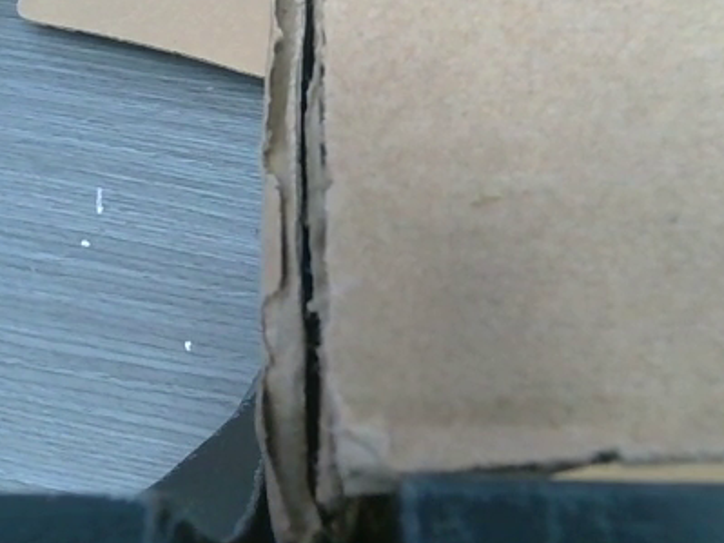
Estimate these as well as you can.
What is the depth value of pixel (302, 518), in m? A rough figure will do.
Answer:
0.06 metres
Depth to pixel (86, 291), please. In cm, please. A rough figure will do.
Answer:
24 centimetres
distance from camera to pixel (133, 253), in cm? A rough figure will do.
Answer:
25 centimetres
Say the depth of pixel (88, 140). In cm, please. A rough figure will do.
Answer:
27 centimetres
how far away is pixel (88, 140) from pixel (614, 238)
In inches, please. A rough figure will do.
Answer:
10 inches
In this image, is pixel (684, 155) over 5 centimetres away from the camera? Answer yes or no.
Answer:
yes
